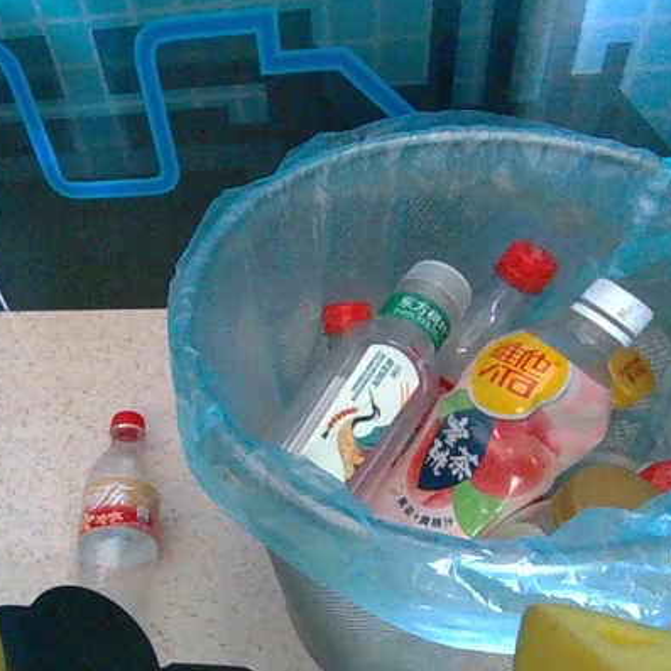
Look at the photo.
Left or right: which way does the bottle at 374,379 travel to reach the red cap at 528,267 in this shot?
right
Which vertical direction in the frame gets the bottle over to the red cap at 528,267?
up
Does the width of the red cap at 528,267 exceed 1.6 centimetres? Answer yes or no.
yes
